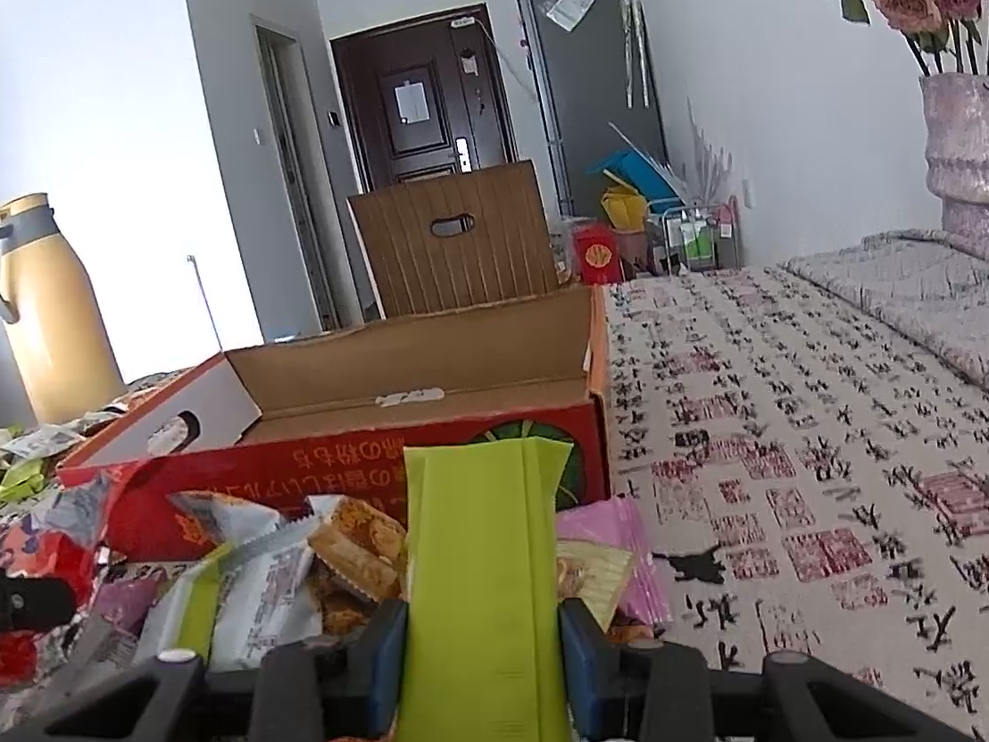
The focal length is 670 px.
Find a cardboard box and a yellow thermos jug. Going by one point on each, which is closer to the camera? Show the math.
Cardboard box: at (448, 241), depth: about 129.5 cm
Yellow thermos jug: at (42, 294), depth: about 68.1 cm
Depths: 68.1 < 129.5
Answer: yellow thermos jug
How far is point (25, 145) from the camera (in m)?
2.462
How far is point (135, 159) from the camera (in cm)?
251.7
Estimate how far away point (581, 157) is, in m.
2.892
